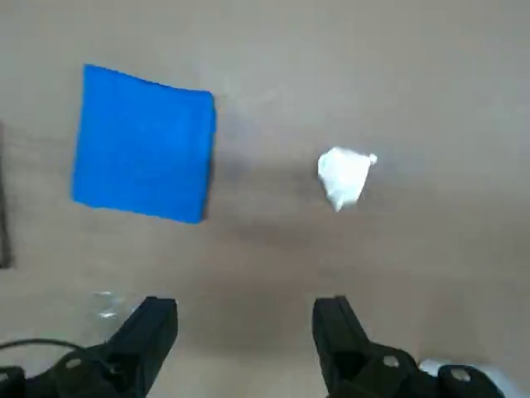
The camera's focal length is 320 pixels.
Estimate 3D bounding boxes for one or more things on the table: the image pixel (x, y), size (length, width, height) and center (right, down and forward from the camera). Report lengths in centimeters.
- blue cloth: [144, 147]; [18.2, 18.2, 4.0]; [-16.3, -7.0, 45.3] cm
- crumpled white paper: [343, 172]; [8.9, 7.1, 3.7]; [10.8, -3.4, 46.3] cm

